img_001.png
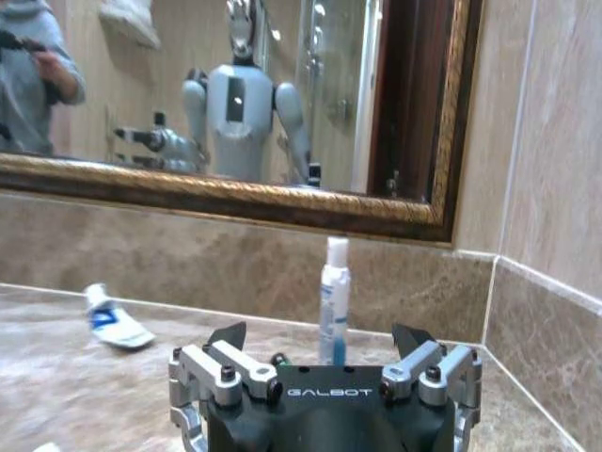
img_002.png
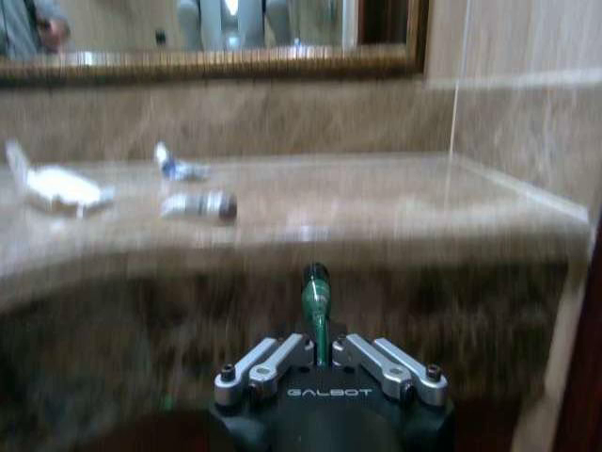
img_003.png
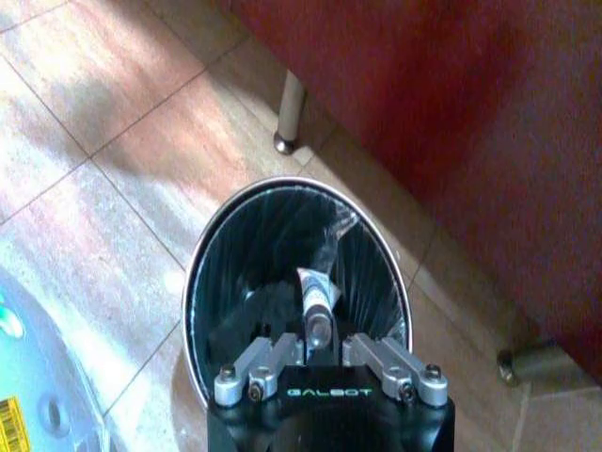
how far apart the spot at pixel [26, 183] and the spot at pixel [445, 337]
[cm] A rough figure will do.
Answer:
86
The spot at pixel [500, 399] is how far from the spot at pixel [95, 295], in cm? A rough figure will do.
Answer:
79
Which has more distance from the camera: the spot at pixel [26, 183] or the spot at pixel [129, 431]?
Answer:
spot at pixel [26, 183]
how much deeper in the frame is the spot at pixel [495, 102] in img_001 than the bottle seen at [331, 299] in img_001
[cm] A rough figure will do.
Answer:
11
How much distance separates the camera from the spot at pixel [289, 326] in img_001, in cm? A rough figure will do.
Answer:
53
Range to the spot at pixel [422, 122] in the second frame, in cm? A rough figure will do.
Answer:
70
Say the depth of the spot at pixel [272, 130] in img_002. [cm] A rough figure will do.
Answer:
69
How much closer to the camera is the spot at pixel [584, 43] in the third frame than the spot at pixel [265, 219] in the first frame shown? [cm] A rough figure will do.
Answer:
25
